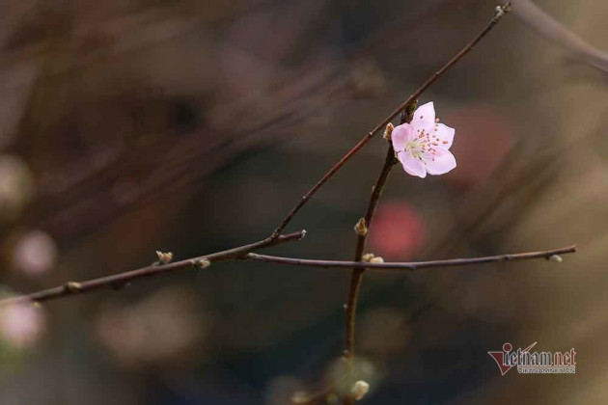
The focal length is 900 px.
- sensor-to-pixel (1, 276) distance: 64 centimeters
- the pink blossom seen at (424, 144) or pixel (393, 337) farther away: Pixel (393, 337)
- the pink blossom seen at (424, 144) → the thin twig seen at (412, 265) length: 7 centimeters
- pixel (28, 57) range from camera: 68 centimeters
